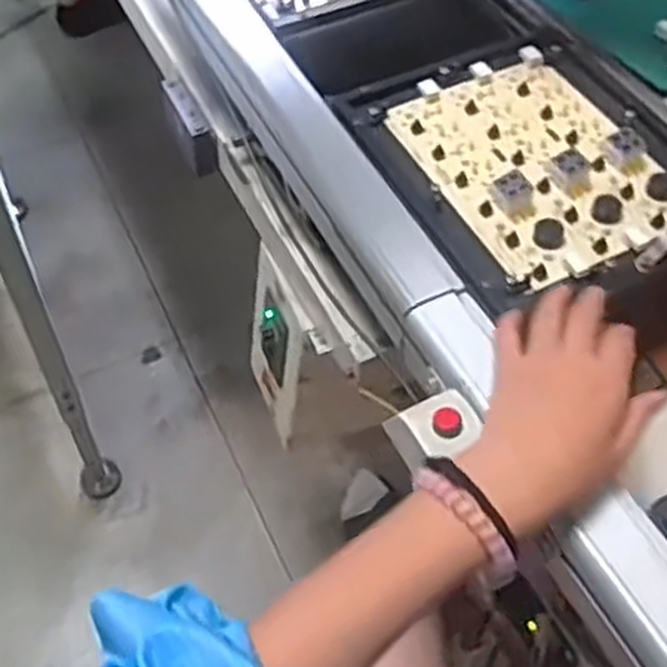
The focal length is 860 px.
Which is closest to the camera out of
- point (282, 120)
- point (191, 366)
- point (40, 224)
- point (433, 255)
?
point (433, 255)

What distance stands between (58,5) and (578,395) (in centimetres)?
182.8

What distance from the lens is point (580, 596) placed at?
0.512 meters

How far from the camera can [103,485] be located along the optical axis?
4.327 ft

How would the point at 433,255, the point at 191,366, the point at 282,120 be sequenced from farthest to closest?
the point at 191,366 > the point at 282,120 > the point at 433,255

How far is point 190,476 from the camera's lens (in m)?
1.343

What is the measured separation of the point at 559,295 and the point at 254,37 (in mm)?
390

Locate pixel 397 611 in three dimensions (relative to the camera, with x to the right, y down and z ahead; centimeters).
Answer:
(3.1, 13.5, 43.9)

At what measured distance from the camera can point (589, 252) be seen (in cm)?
62.0

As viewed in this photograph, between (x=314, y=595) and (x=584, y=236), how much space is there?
336mm

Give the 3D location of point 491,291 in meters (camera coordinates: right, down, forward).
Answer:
(0.109, -0.031, 0.593)

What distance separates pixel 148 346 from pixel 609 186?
0.970m

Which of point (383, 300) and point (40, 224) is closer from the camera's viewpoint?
point (383, 300)

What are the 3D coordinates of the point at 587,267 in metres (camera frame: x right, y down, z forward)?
(0.181, -0.048, 0.611)

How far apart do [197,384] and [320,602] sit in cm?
100.9

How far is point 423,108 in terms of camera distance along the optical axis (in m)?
0.713

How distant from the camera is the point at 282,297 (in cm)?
81.8

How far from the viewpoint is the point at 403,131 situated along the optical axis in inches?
27.57

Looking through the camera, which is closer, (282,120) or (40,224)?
(282,120)

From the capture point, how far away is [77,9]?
1.931 m

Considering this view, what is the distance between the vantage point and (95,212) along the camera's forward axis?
5.492 feet

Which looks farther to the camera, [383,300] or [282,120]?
[282,120]

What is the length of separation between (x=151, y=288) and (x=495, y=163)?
0.988 m
